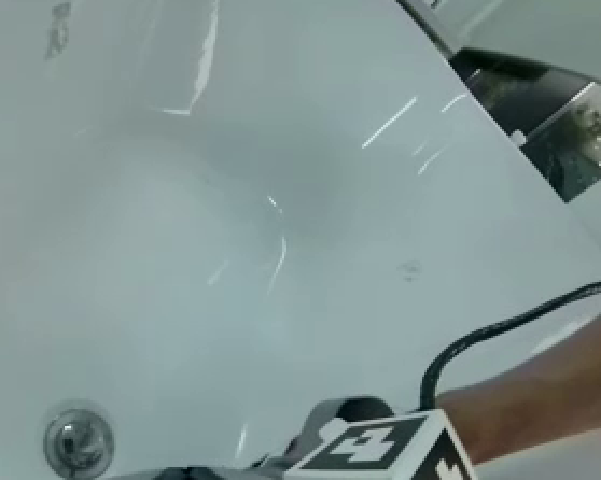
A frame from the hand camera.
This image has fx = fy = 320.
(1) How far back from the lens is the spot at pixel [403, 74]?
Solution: 76.3 cm.
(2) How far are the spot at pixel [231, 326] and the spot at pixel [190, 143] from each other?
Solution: 39.3 cm.
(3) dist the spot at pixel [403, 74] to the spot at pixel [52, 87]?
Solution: 71.4 cm.
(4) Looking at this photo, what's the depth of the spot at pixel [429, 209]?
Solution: 53.1 cm.
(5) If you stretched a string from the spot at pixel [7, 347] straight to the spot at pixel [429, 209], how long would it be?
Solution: 58.3 cm.
